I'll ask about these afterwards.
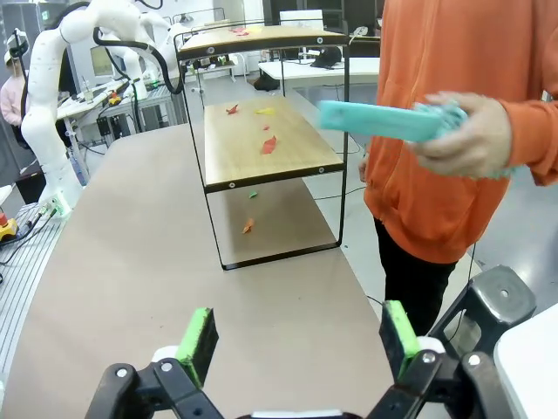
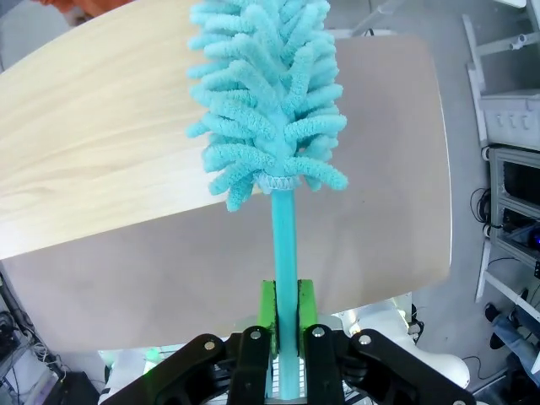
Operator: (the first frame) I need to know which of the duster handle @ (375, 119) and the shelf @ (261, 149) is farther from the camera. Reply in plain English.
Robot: The more distant is the shelf.
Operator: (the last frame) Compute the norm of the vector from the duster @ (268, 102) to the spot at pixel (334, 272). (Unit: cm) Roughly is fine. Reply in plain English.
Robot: ~60 cm
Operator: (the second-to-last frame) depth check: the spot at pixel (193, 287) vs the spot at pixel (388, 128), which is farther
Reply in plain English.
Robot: The spot at pixel (193, 287) is farther.
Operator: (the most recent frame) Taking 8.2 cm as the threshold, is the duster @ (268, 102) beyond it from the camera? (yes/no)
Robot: Yes
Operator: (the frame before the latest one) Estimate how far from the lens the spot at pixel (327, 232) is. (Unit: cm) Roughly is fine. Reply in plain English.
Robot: About 57 cm.
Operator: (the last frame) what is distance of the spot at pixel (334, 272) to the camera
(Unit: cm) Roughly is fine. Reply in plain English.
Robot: The depth is 66 cm.
